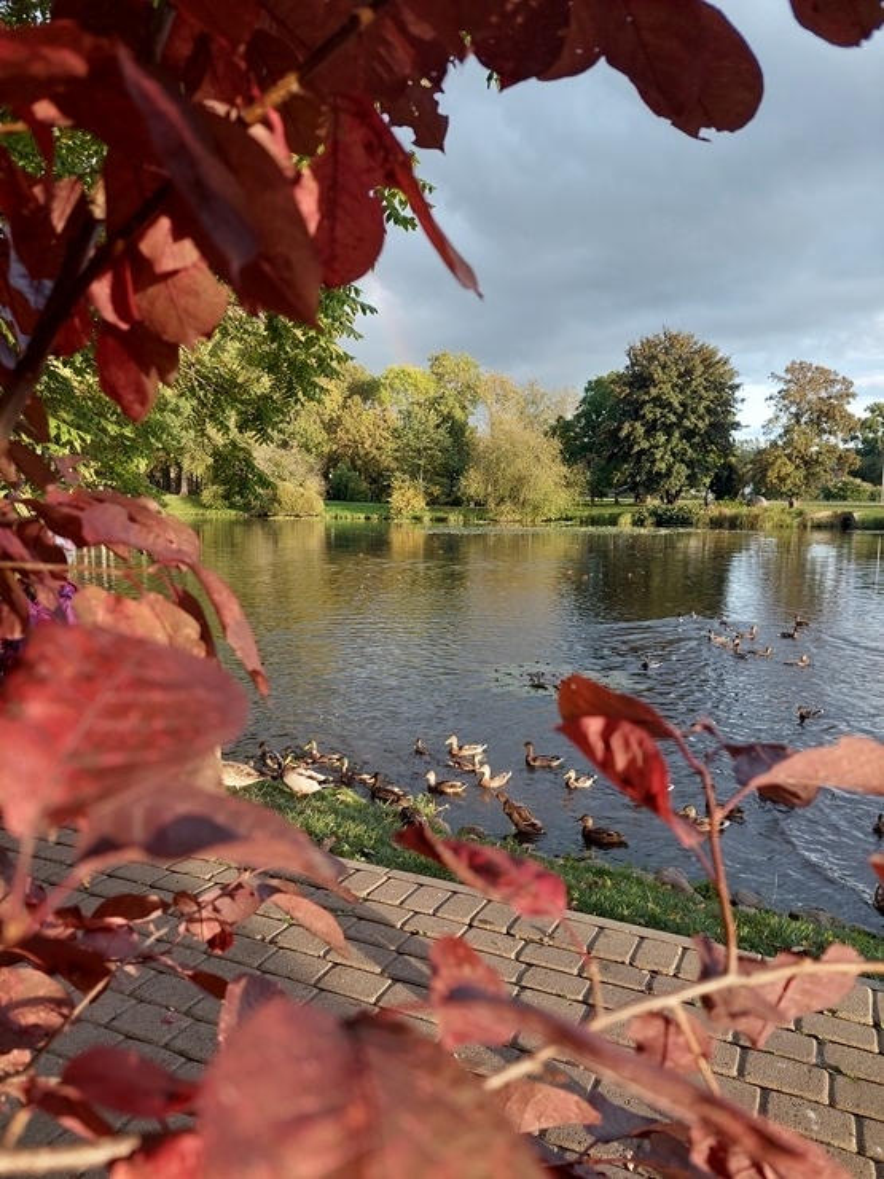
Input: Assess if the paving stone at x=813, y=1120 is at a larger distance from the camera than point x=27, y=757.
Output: Yes.
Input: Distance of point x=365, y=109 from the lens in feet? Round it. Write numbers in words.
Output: Four feet.
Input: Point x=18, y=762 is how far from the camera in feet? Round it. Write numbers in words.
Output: Four feet.
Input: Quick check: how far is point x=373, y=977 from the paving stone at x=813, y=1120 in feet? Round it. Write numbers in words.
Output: Three feet.
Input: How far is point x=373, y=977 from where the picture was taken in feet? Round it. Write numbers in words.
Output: Eight feet.
